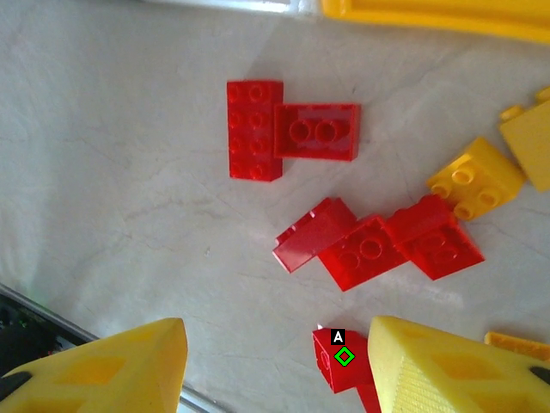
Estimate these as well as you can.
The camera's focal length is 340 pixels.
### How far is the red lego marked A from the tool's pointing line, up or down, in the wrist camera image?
Down 12.0 centimetres

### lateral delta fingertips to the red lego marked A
Right 4.8 centimetres

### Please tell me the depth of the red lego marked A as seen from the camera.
About 23.0 centimetres

